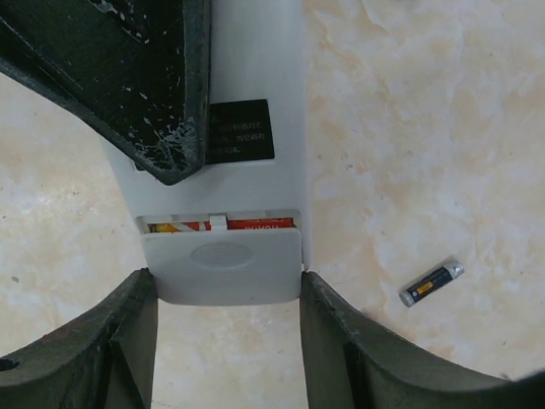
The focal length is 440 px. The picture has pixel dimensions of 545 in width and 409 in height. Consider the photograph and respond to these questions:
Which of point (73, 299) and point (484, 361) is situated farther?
point (484, 361)

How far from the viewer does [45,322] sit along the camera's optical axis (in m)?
0.248

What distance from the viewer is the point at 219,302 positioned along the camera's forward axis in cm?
14.6

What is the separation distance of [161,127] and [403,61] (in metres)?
0.221

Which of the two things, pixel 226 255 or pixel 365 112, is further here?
pixel 365 112

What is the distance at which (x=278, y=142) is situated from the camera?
10.7cm

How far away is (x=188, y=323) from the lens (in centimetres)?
26.2

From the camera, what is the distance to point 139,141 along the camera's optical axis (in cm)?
9.1

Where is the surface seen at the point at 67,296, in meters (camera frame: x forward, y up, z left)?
(0.249, -0.055, 0.121)

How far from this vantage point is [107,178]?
0.248 m

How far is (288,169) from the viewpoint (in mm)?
113

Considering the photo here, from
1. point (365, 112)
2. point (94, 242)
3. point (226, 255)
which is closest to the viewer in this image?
point (226, 255)

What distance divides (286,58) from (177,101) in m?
0.026

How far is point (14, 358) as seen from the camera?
0.240 ft

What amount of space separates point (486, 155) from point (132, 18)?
0.869 feet

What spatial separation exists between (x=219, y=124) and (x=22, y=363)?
6.3cm

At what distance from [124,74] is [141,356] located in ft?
0.223

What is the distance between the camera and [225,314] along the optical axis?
0.266 metres

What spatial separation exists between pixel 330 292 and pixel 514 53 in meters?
0.242

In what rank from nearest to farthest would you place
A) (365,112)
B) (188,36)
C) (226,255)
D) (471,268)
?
(188,36), (226,255), (365,112), (471,268)

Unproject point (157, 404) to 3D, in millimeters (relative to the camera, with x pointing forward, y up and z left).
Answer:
(263, -124, 71)

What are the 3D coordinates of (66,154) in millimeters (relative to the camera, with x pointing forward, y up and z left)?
(243, 28, 118)
